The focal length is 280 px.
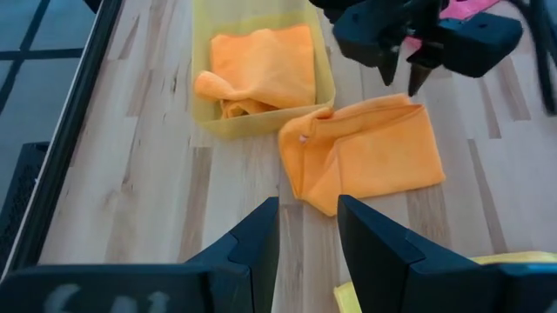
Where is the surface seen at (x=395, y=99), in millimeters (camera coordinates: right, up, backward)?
(149, 78, -366)

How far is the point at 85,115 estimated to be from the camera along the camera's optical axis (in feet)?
1.504

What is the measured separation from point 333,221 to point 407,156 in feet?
0.408

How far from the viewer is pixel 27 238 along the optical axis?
0.374 m

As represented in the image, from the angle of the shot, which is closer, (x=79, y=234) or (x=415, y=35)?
(x=415, y=35)

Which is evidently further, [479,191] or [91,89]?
[91,89]

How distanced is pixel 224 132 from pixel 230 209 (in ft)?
0.337

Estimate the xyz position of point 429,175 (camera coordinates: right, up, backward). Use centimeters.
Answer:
(18.5, -2.0, -34.9)

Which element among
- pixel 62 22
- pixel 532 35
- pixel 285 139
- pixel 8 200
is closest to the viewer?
pixel 285 139

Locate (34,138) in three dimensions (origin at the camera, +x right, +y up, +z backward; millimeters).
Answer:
(-1323, 111, -1495)

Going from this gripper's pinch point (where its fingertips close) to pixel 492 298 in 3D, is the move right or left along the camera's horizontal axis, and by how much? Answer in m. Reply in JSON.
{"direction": "right", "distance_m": 0.018}

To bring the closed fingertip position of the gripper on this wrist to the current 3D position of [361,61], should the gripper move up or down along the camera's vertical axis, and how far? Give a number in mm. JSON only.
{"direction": "up", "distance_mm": 109}

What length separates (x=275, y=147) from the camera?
40.1 cm

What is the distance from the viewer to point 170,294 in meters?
0.036

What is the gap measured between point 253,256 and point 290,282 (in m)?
0.302

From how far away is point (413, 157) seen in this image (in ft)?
1.158

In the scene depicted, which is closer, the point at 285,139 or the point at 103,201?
the point at 285,139

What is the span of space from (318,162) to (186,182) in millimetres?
188

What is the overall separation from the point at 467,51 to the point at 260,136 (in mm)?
259

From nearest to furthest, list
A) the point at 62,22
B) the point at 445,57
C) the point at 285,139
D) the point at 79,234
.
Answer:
the point at 445,57 < the point at 285,139 < the point at 79,234 < the point at 62,22

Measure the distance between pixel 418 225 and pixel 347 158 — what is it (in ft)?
0.388

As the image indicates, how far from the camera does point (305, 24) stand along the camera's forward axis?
0.447 m

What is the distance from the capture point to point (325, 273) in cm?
33.5

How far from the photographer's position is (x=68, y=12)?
6.069 feet

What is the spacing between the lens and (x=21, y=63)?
1720 mm

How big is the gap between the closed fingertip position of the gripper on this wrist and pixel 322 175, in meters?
0.240

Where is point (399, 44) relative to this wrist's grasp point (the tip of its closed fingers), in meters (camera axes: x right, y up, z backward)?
(0.094, 0.120, -0.137)
